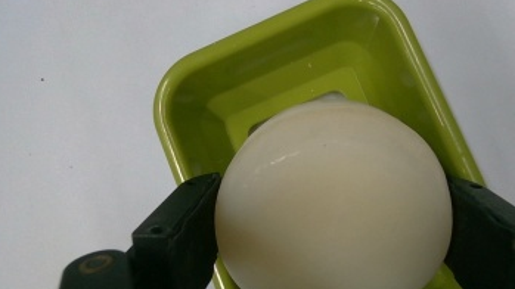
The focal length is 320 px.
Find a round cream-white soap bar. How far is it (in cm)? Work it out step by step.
Location: (334, 199)
Edge pixels: (216, 211), (450, 211)
Size in the image = 450 - 216 = 234 px
Real size ≈ 5.8 cm
Distance from the camera = focal length * real size / size in the image = 320 * 5.8 / 234 = 7.9 cm
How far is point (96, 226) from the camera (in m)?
0.148
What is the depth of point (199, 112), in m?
0.124
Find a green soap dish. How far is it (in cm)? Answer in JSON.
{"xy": [337, 47], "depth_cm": 12.5}
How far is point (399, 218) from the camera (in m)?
0.074
